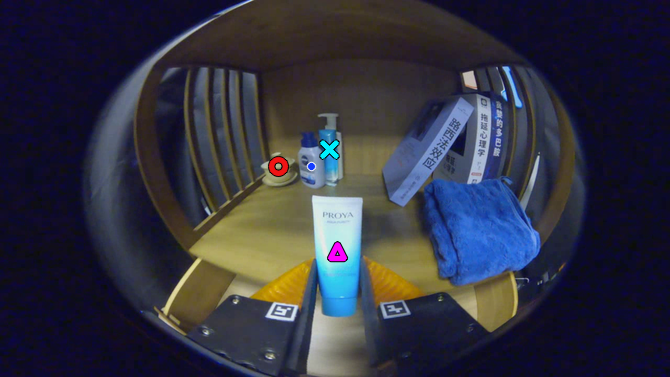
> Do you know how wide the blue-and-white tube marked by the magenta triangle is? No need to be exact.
0.03 m
